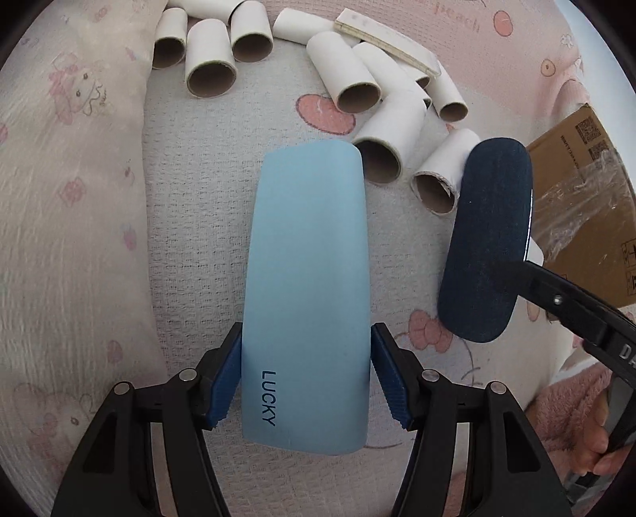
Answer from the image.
Input: Distance from camera to the surface at x=381, y=438: does it exceed 2.7 in?
Output: Yep.
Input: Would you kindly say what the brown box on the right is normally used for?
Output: It is normally used for packing, storing or shipping things.
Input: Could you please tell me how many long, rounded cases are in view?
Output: Two cases
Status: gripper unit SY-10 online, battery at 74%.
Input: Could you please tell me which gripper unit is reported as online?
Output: The gripper unit reported as online is SY-10.
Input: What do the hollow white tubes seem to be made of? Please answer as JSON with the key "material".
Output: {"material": "cardboard"}
Input: Assess if the surface at x=335, y=116 is at a larger distance from the camera than the surface at x=454, y=122.
Output: Nope.
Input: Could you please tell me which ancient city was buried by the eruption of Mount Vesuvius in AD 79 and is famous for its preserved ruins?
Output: Pompeii
Input: Tell which is farther away: the surface at x=405, y=193 or the light blue case seen at x=306, y=286.
Output: surface at x=405, y=193
